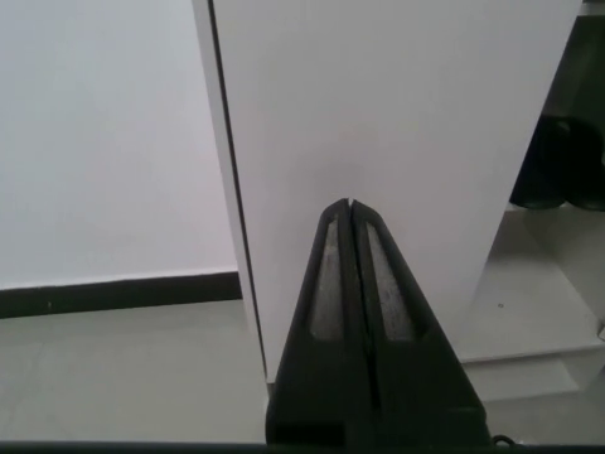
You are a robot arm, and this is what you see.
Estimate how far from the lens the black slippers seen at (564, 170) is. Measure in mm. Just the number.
545

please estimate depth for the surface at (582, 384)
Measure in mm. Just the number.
698

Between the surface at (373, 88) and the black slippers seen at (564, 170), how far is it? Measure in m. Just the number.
0.377

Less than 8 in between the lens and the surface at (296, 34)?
no

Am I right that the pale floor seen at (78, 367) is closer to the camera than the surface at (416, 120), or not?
no

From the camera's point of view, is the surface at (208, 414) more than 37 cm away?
yes

